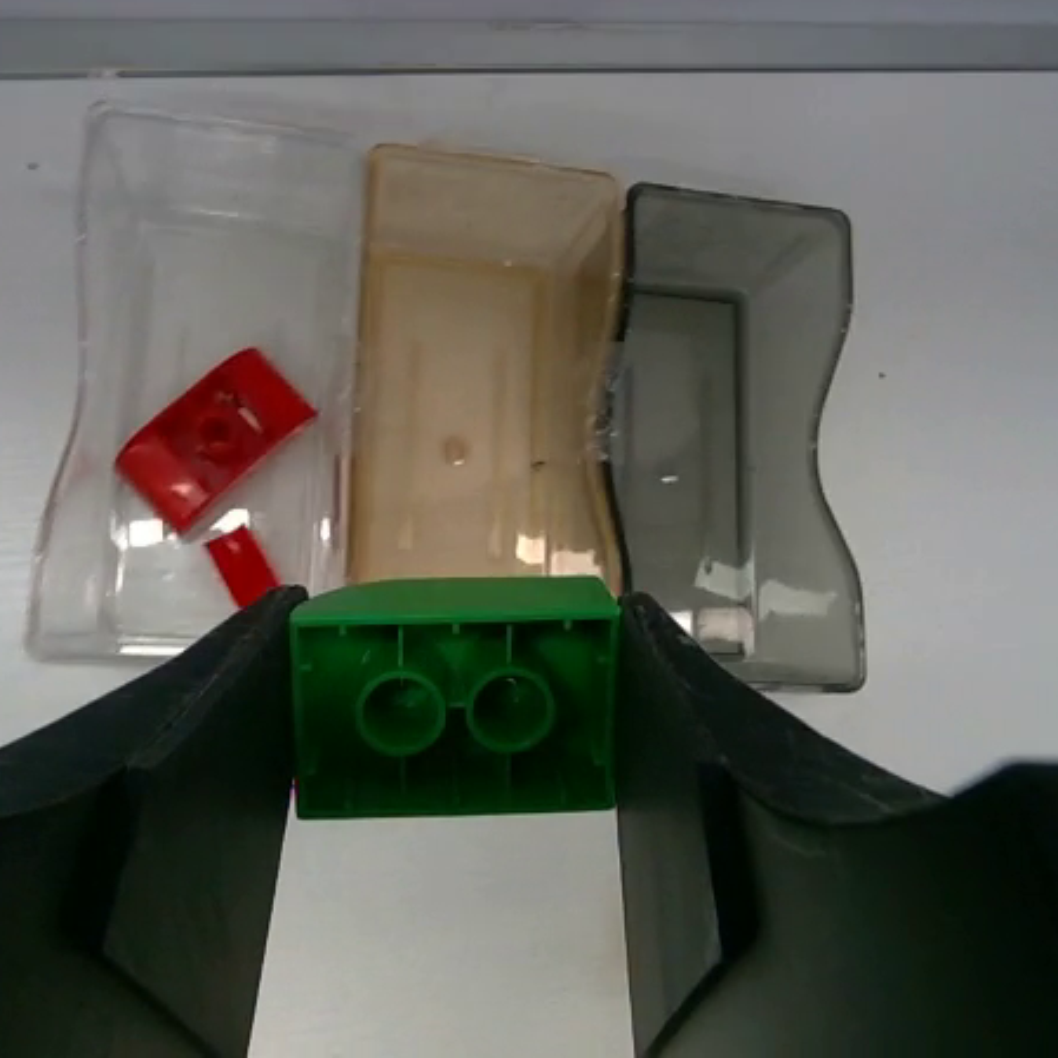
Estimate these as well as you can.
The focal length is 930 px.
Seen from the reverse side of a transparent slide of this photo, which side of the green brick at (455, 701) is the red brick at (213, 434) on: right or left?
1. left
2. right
2. right

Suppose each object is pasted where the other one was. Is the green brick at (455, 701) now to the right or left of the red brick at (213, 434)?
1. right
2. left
2. left

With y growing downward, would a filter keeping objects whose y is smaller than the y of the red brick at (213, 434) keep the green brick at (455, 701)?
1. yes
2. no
2. no

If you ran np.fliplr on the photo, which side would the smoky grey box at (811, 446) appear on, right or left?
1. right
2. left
2. left

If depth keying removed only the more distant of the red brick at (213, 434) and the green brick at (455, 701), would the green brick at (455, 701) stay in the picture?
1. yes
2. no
1. yes

